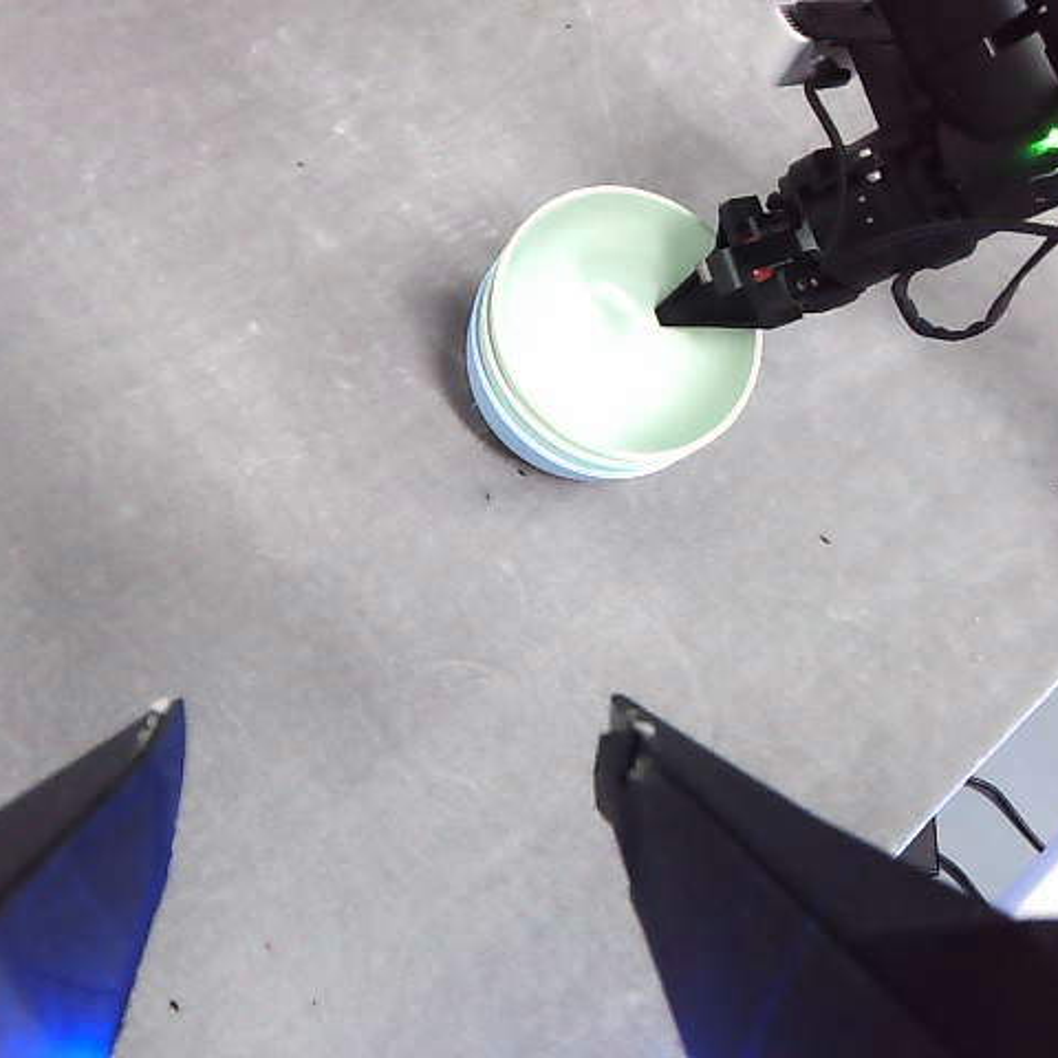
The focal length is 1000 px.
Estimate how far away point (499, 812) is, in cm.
46.2
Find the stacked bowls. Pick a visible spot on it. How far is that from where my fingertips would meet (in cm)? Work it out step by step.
Where the fingertips would meet: at (394, 732), depth ≈ 13.3 cm
Stacked bowls: at (611, 331), depth ≈ 54.0 cm
Ahead = object depth - fingertip depth = 54.0 - 13.3 = 40.7 cm
Right of the fingertips ≈ 11.7 cm
Down from the fingertips ≈ -13.4 cm
Straight-line distance = sqrt(ahead^2 + right^2 + down^2) = sqrt(40.7^2 + 11.7^2 + (-13.4)^2) = 44.4 cm
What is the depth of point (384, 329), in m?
0.57
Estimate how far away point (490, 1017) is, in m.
0.43
